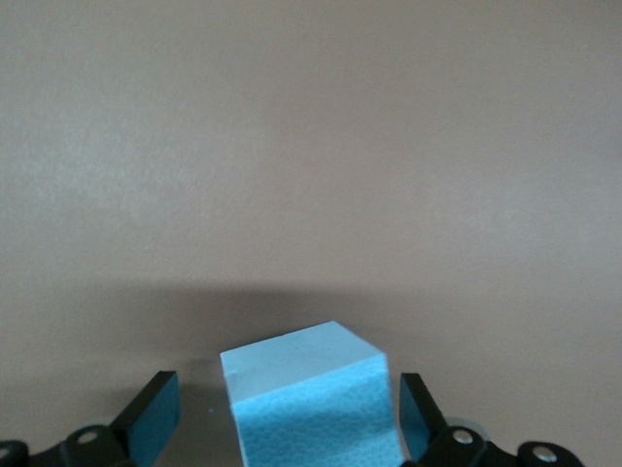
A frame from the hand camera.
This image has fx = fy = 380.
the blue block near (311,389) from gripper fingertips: 3.8cm
